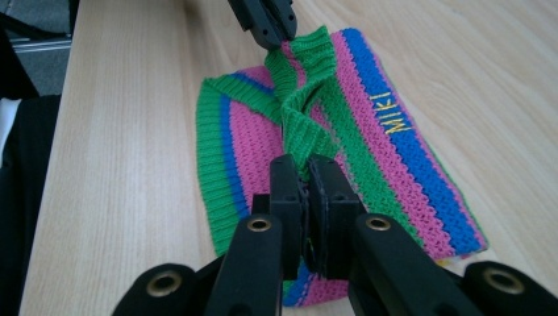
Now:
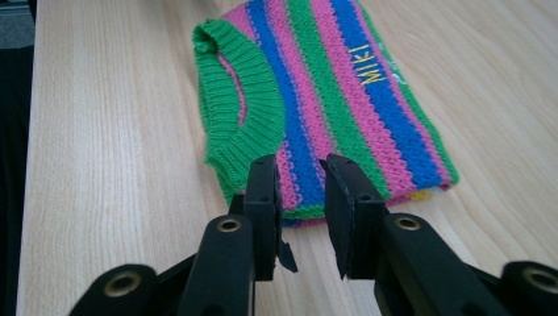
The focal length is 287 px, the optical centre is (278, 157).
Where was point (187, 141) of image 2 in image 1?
[190, 206]
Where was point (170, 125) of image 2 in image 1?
[175, 188]
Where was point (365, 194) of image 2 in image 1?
on the gripper
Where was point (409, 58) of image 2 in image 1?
[433, 110]
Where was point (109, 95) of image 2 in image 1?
[120, 155]
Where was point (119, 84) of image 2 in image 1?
[130, 144]
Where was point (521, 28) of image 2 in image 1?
out of view
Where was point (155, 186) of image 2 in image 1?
[154, 256]
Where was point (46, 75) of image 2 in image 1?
[66, 135]
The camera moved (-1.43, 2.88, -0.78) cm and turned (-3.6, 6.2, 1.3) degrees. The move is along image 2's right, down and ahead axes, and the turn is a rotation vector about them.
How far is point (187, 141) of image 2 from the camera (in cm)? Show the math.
Match in image 1: (190, 206)
Lens distortion: small
Corrected for the turn = (190, 206) rotated by (3.6, -6.2, -1.3) degrees = (157, 192)
Parallax in y = 192 − 141 = 51 px
Pixels from centre = 192 − 157 = 35 px
Depth = (focal length × move down − pixels from centre × move ahead) / parallax = (287 × 2.88 − 35 × (-0.78)) / 51 = (826.56 − (-27.3)) / 51 = 853.86 / 51 = 16.7 cm
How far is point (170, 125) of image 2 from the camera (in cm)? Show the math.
Match in image 1: (175, 188)
Lens distortion: small
Corrected for the turn = (175, 188) rotated by (3.6, -6.2, -1.3) degrees = (140, 174)
Parallax in y = 174 − 125 = 49 px
Pixels from centre = 174 − 157 = 17 px
Depth = (focal length × move down − pixels from centre × move ahead) / parallax = (287 × 2.88 − 17 × (-0.78)) / 49 = (826.56 − (-13.26)) / 49 = 839.82 / 49 = 17.1 cm
